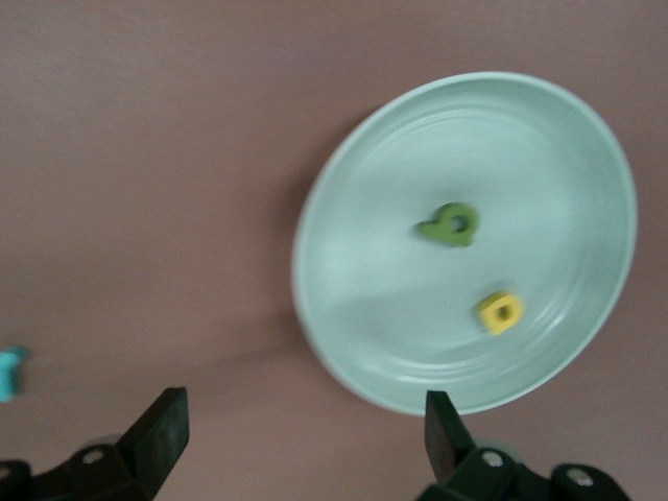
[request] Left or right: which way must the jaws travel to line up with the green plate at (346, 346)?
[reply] right
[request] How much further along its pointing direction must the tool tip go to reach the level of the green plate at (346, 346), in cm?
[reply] about 8.0 centimeters
